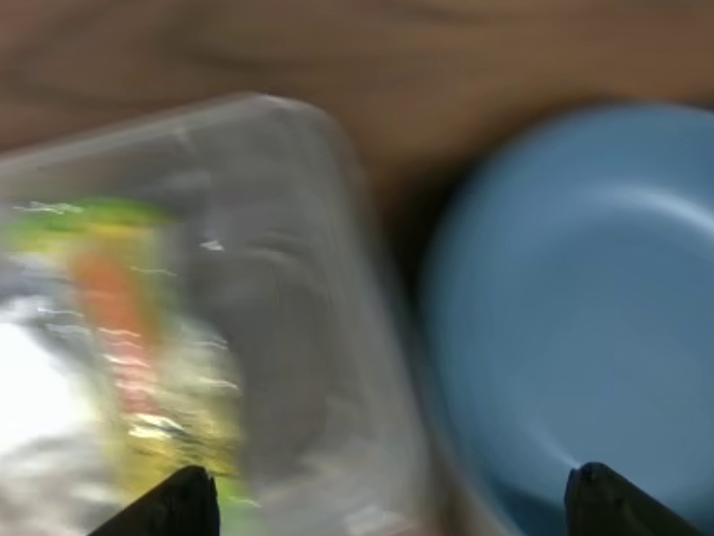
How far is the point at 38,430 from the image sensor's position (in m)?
0.25

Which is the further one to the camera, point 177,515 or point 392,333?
point 392,333

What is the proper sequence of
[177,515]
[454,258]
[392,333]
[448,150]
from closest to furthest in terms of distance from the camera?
1. [177,515]
2. [454,258]
3. [392,333]
4. [448,150]

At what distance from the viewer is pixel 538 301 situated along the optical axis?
27.0 cm

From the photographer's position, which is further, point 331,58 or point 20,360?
point 331,58

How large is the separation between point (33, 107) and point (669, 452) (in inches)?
13.70

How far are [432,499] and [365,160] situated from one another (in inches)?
6.42

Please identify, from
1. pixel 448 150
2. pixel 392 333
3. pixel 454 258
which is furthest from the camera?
pixel 448 150

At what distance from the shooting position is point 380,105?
303 mm

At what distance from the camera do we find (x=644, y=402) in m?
0.26

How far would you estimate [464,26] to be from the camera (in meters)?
0.32

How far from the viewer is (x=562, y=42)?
0.31 metres

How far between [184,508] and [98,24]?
304 millimetres

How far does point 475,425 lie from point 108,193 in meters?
0.20

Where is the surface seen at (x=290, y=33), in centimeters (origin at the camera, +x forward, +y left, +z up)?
(31.4, 3.5, 12.4)

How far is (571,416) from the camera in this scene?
257mm

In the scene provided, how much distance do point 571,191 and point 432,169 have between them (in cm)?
6.8

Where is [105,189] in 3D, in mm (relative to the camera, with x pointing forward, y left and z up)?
(289, 121, 38)

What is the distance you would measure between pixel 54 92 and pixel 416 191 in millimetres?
189

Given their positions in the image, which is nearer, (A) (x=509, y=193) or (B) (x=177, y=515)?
(B) (x=177, y=515)

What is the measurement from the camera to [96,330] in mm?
219

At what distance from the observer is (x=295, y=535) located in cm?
24.6

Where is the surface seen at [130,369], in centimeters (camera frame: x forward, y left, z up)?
(22.0, 8.4, -3.8)
